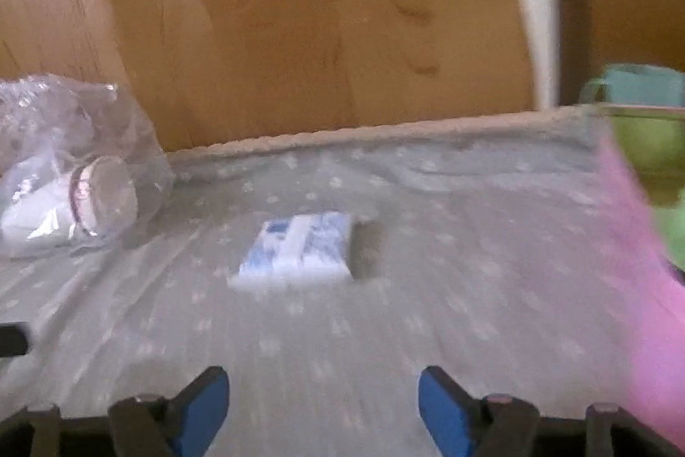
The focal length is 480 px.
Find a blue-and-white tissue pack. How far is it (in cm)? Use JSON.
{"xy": [304, 247], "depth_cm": 32.1}
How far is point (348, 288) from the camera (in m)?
0.287
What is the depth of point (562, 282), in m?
0.250
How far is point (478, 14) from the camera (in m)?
0.378
